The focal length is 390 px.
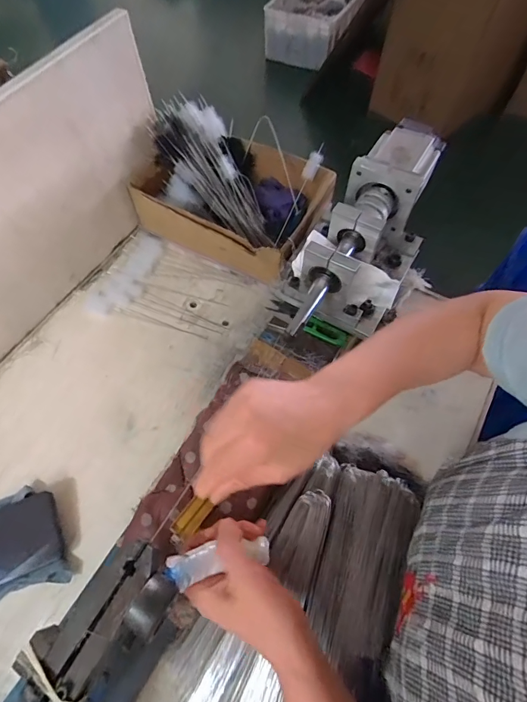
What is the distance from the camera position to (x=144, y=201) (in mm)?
586

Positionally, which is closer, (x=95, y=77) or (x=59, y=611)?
(x=59, y=611)

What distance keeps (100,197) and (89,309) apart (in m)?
0.175

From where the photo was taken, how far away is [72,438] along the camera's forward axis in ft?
1.656

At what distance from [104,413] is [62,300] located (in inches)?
8.05

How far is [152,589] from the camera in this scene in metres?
0.297

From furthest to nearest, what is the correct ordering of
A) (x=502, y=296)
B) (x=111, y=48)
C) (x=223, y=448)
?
(x=111, y=48), (x=502, y=296), (x=223, y=448)

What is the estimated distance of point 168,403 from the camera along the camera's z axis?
530 mm

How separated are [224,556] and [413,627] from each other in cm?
14.9

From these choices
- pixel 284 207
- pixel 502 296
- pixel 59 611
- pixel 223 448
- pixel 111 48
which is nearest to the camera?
pixel 223 448

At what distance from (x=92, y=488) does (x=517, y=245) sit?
3.234 feet

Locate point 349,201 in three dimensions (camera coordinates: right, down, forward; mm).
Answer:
(116, -202, 519)

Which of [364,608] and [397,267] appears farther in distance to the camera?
[397,267]

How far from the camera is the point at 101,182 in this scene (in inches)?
22.31

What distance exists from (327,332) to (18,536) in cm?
44.4

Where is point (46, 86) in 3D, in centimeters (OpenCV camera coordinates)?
(-25.5, -31.0, 42.4)

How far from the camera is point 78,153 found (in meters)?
0.508

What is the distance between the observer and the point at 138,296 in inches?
23.79

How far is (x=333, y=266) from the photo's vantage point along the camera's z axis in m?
0.422

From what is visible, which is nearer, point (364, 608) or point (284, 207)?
point (364, 608)

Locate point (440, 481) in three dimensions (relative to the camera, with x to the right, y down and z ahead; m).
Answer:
(0.151, 0.111, 0.346)

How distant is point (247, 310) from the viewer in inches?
23.21

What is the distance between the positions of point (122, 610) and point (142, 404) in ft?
0.890
